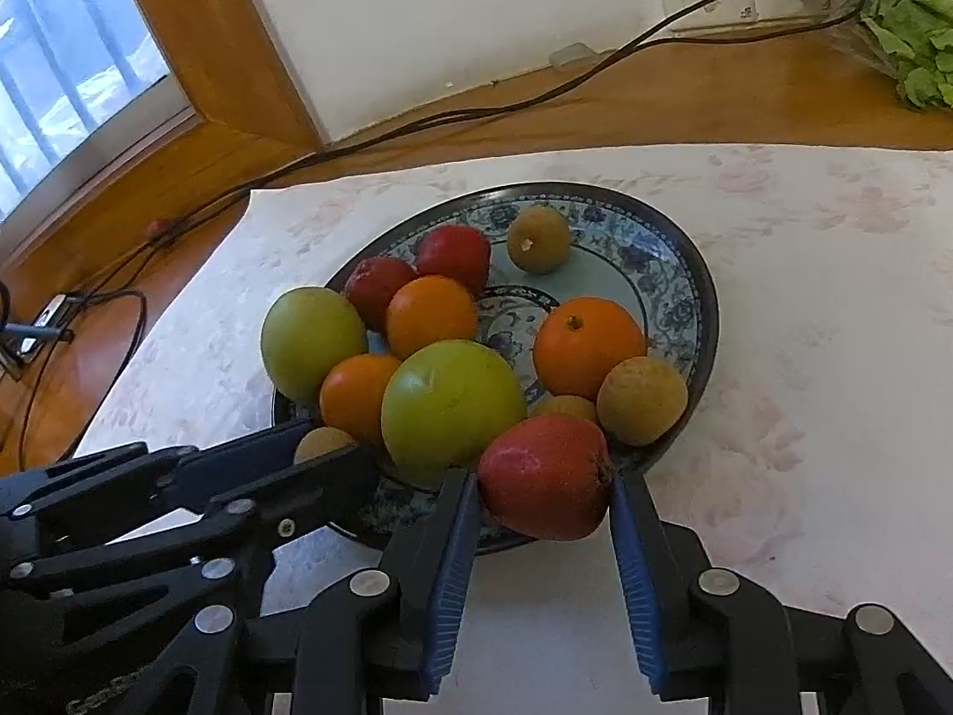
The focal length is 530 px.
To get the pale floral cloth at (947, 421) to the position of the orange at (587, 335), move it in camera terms 0.121 meters to the left, 0.028 meters up and 0.021 meters forward.
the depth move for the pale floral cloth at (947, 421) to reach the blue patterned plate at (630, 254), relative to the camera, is farther
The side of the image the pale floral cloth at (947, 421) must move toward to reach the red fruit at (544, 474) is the left.
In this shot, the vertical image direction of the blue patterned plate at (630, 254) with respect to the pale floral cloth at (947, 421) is up.
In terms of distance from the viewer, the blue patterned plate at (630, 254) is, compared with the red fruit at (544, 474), farther.
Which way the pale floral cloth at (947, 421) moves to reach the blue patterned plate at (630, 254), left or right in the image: left.
